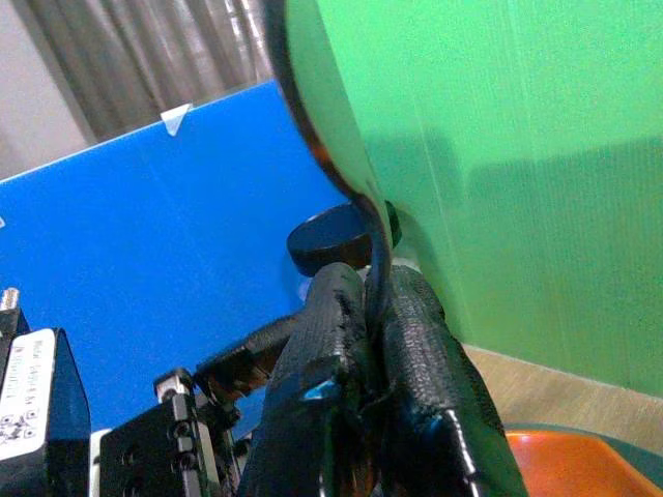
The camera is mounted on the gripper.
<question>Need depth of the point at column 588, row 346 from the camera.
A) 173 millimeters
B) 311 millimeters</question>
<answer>B) 311 millimeters</answer>
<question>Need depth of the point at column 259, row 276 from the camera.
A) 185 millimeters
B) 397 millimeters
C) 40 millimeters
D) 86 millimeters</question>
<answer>B) 397 millimeters</answer>
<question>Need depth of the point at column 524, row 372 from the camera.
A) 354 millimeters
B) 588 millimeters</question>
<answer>A) 354 millimeters</answer>
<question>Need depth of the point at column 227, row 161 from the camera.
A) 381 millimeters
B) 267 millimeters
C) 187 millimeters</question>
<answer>A) 381 millimeters</answer>
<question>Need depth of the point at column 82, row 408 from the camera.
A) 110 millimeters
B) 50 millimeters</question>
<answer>A) 110 millimeters</answer>
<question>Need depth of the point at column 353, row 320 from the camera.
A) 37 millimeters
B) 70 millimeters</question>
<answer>B) 70 millimeters</answer>
